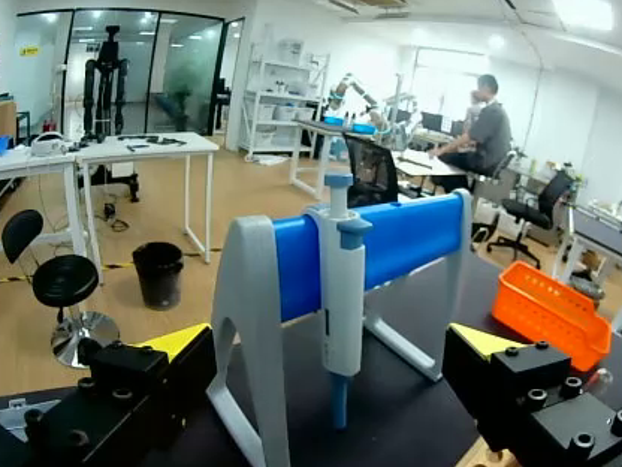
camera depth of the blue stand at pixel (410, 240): 0.29 m
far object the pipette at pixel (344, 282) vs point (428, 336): Point (428, 336)
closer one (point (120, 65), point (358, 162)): Point (358, 162)
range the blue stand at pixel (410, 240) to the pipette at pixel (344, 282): 0.11 m
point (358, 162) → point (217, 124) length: 4.65 m
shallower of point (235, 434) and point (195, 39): Point (235, 434)
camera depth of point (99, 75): 2.10 m
